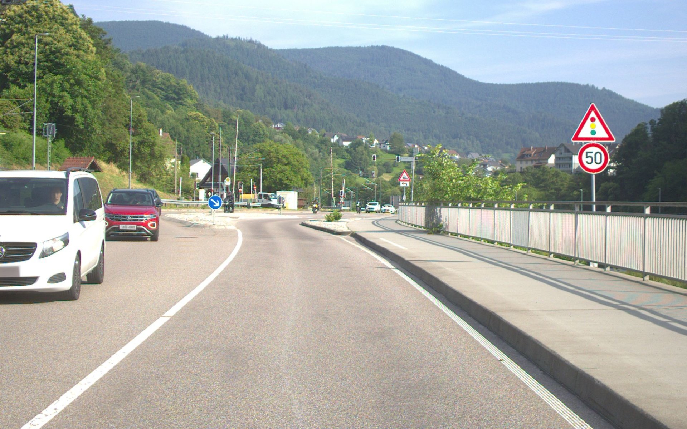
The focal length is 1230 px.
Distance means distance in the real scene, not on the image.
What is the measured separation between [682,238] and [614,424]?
32.0ft

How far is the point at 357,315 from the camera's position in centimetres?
1523

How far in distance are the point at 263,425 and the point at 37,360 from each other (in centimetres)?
373

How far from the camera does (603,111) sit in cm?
2327

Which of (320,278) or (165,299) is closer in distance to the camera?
(165,299)

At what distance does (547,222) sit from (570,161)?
4.19m

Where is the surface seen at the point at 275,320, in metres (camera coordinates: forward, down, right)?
(14.49, 1.29, -0.78)

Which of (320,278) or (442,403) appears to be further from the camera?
(320,278)

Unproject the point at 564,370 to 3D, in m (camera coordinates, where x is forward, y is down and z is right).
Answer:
(10.24, 1.33, 1.87)

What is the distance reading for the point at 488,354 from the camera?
458 inches

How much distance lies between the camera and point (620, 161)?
2316 cm

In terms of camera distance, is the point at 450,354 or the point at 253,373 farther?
the point at 450,354

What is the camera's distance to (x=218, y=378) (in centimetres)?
1001

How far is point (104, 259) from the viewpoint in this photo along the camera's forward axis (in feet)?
62.7

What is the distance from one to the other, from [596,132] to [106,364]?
14.6m

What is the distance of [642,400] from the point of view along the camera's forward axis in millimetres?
8057

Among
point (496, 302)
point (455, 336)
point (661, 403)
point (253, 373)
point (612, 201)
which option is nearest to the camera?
point (661, 403)

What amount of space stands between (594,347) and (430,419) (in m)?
2.92

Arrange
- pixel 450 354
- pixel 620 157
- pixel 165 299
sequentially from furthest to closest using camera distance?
pixel 620 157 → pixel 165 299 → pixel 450 354

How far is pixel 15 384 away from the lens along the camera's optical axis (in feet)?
31.4

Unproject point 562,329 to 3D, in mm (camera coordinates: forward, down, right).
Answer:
(12125, 1174, 2186)

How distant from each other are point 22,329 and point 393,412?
6.19m

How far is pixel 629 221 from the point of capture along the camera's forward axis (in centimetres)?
2033
